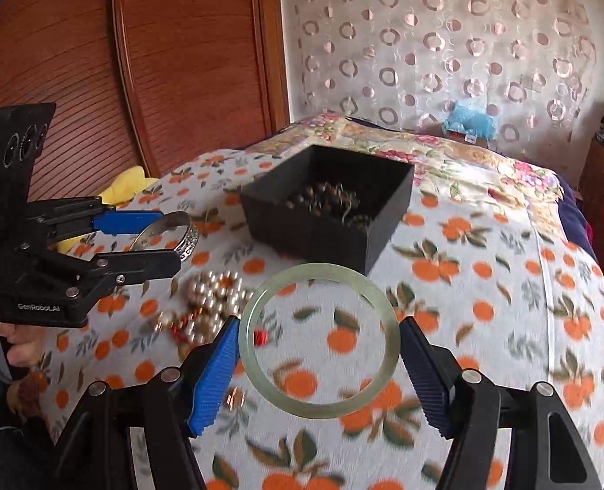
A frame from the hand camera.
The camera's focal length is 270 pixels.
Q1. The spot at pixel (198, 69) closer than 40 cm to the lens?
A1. nope

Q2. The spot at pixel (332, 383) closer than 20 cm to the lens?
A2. yep

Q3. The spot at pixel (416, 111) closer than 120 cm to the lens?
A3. nope

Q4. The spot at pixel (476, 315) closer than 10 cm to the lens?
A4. nope

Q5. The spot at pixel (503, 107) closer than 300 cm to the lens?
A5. yep

